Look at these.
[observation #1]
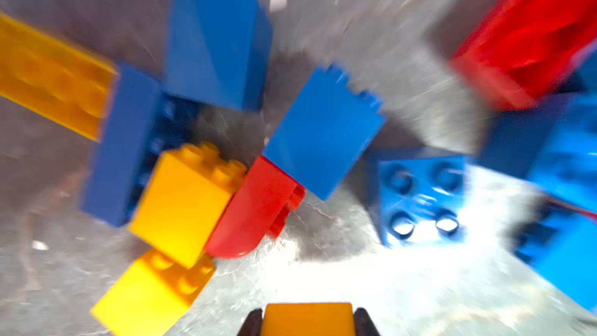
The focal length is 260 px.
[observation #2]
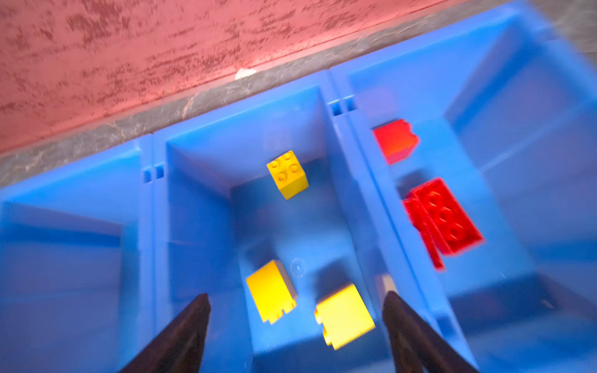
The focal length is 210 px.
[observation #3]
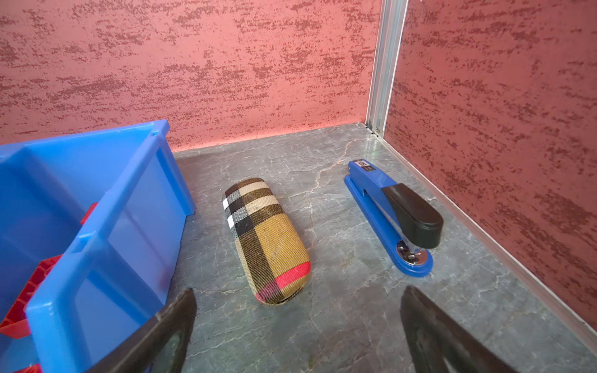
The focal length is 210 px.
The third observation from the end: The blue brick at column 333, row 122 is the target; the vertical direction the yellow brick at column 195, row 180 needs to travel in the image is up.
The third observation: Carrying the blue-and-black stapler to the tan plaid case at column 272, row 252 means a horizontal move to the left in the frame.
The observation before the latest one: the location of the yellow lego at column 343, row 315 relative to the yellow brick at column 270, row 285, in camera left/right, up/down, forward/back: 6 centimetres right, 2 centimetres down and 2 centimetres back
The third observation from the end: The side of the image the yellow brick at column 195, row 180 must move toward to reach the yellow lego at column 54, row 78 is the left.
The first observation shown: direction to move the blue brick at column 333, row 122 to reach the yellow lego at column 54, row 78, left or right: left
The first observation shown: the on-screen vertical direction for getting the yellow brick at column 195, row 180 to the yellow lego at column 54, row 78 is up
